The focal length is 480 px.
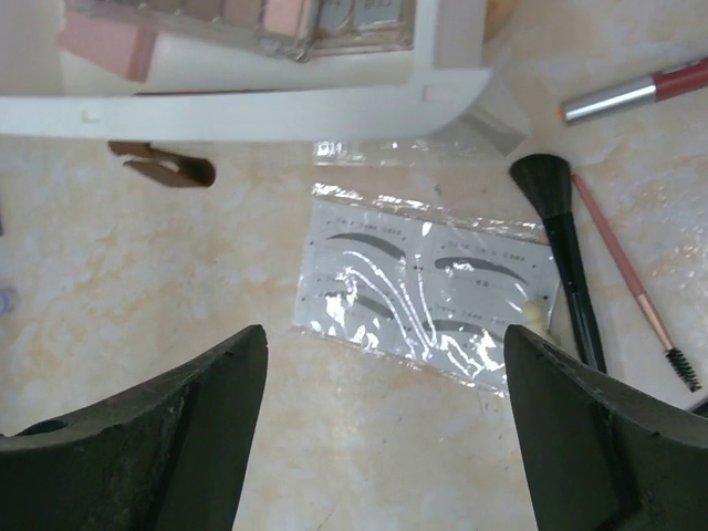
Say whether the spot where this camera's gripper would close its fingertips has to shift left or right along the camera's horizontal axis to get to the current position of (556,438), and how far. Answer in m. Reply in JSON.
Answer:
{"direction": "right", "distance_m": 0.033}

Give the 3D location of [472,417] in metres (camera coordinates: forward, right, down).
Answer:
(0.264, 0.068, 0.086)

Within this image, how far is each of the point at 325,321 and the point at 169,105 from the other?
177 millimetres

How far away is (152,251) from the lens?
14.43 inches

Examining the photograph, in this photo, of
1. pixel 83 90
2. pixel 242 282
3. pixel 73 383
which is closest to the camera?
pixel 83 90

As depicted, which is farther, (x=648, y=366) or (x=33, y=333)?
(x=33, y=333)

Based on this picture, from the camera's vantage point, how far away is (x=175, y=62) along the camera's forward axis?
0.758ft

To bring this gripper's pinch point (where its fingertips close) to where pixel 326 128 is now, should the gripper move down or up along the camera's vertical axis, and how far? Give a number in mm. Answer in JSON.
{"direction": "up", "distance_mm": 58}

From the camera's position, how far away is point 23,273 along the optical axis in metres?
0.435

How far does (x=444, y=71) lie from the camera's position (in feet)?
0.370

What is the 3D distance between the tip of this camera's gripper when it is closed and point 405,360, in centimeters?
13.7

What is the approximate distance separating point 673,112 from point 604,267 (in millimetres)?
79

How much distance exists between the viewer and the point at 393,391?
0.286 meters

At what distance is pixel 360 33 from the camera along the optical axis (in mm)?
179

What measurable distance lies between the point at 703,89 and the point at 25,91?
33.0cm

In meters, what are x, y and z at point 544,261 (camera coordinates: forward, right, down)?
(0.241, 0.100, -0.002)

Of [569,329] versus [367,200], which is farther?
[367,200]

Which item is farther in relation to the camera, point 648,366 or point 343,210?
point 343,210

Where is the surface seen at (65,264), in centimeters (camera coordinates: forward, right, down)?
(41.0, -23.3, 0.0)

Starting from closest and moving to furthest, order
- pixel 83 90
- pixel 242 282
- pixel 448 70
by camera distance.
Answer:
pixel 448 70, pixel 83 90, pixel 242 282

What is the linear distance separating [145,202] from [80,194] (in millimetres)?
71

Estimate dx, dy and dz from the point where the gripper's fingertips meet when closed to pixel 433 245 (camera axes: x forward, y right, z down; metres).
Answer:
(0.119, 0.035, -0.033)

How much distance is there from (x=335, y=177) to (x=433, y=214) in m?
0.066

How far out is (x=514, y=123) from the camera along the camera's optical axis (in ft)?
0.499

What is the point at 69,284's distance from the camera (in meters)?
0.410

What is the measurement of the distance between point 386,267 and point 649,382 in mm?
151

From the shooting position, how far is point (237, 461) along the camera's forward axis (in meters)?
0.122
